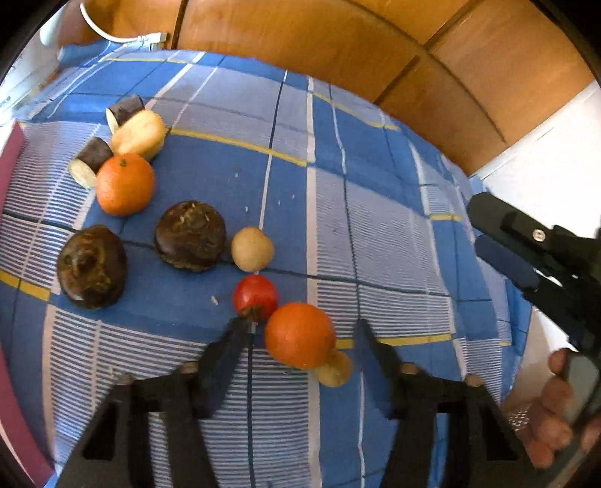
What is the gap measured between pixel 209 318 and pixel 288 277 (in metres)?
0.06

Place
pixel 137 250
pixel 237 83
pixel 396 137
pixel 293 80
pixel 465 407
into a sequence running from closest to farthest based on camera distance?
pixel 465 407, pixel 137 250, pixel 237 83, pixel 293 80, pixel 396 137

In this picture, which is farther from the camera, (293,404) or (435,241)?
(435,241)

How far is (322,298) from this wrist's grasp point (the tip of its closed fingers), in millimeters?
36

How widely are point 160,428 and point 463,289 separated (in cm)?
33.4

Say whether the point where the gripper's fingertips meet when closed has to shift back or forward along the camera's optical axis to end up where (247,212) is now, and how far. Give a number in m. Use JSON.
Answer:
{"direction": "forward", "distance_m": 0.030}

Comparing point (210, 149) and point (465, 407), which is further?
point (210, 149)

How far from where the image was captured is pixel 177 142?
0.505ft

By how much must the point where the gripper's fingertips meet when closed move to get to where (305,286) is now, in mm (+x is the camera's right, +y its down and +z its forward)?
(5, -18, 28)

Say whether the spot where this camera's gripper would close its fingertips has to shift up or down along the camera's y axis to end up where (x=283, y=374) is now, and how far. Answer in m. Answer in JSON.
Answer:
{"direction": "down", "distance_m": 0.034}

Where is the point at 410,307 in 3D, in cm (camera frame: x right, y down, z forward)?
(10.5, 4.3, 19.6)

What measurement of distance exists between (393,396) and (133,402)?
8.9 centimetres

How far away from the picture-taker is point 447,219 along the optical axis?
0.26 meters

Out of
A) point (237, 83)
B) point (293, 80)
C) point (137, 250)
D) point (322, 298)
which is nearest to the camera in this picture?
point (137, 250)

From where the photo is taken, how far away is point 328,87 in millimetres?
293

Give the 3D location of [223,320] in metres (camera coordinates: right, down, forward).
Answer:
(-0.044, 0.035, 0.127)

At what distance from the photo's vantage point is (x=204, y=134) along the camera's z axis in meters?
0.17

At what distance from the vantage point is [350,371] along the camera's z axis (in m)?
0.13

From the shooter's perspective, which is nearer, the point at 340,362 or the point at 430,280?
the point at 340,362

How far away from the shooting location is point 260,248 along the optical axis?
132 mm

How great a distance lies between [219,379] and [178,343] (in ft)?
0.17

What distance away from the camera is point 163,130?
129 millimetres

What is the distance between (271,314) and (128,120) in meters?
0.18

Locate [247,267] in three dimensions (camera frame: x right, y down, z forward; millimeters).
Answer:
(-30, 3, 133)

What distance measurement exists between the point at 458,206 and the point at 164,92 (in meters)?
0.48

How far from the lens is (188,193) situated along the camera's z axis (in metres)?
0.14

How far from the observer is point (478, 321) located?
0.723ft
